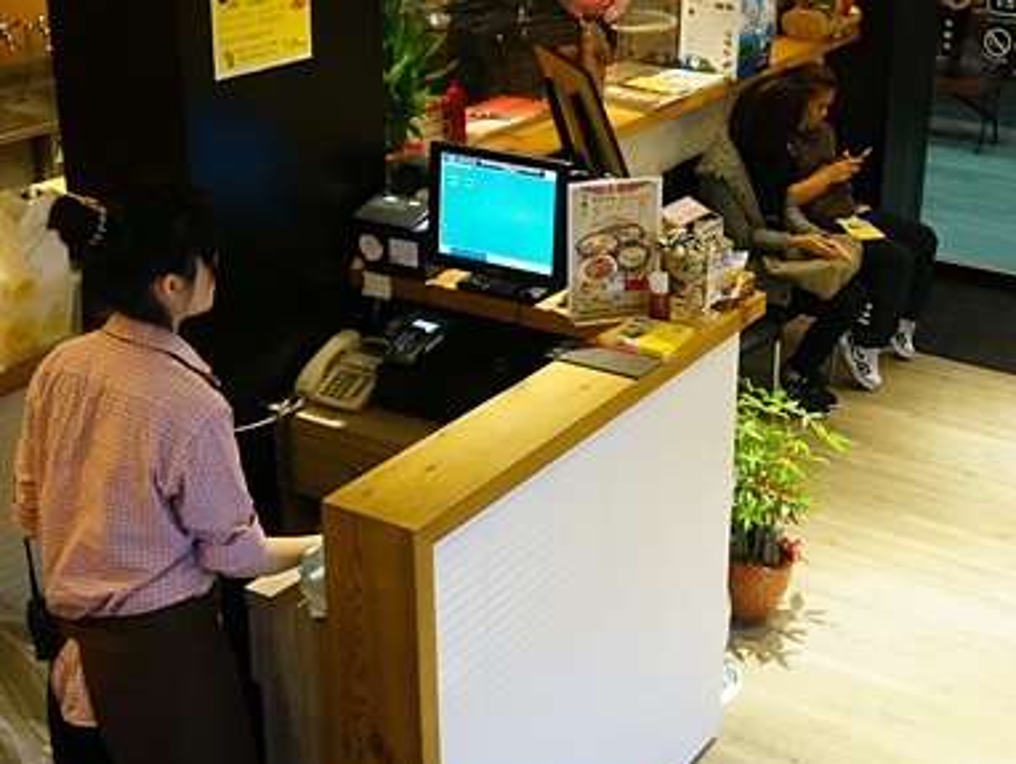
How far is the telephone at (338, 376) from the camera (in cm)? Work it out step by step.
Edges: (352, 330), (327, 411)
True size across the view ≈ 18.5 cm
Size in the image = sqrt((352 - 327)^2 + (411 - 330)^2) = 85 px
Focal length ≈ 1550 px
Distance from the camera = focal length * true size / size in the image = 1550 * 18.5 / 85 = 337.4 cm
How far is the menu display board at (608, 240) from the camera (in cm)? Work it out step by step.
Edges: (613, 178), (613, 318)
True size across the view ≈ 29.6 cm
Size in the image = 318 - 178 = 140 px
Distance from the camera = focal length * true size / size in the image = 1550 * 29.6 / 140 = 327.7 cm
